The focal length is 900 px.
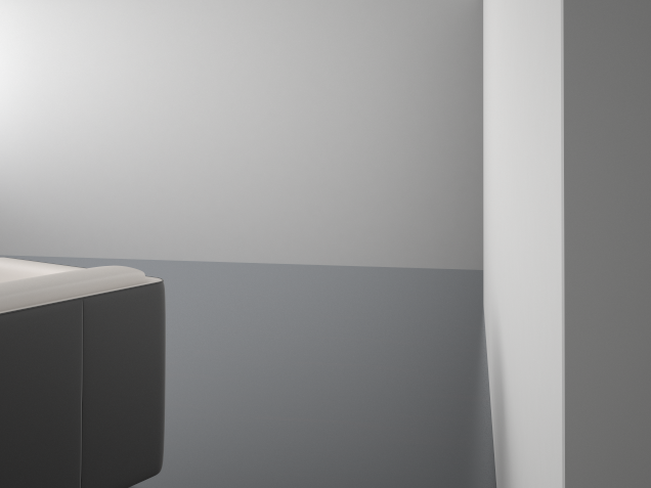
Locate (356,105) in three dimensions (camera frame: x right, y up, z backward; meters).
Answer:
(0.26, 1.14, -7.43)

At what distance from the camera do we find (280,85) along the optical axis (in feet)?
24.6

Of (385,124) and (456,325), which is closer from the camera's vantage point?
(456,325)

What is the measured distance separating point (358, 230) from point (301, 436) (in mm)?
4129

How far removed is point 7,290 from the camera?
255 cm

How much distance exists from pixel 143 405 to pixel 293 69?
195 inches

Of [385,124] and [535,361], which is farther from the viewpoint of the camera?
[385,124]

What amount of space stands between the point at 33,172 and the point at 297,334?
387 cm

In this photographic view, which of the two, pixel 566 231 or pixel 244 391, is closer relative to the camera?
pixel 566 231

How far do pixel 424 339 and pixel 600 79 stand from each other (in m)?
4.33

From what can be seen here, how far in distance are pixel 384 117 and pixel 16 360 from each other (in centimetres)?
526

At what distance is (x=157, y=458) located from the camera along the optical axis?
3.00 m

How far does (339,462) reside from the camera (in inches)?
129

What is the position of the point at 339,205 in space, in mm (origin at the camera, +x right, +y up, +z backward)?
(115, 326, -7558)

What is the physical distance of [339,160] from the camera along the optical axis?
7510 mm

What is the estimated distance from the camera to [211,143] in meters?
7.66

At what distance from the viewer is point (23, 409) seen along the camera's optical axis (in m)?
2.53

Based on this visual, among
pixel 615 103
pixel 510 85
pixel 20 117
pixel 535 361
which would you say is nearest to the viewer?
pixel 615 103

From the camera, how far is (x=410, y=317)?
5.62 meters

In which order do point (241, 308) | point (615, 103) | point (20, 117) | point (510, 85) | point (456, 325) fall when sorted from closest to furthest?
point (615, 103), point (510, 85), point (456, 325), point (241, 308), point (20, 117)

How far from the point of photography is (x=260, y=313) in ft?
18.7

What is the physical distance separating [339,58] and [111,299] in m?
5.00

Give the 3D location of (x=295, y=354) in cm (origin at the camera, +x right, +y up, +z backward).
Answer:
(-15, -55, -472)
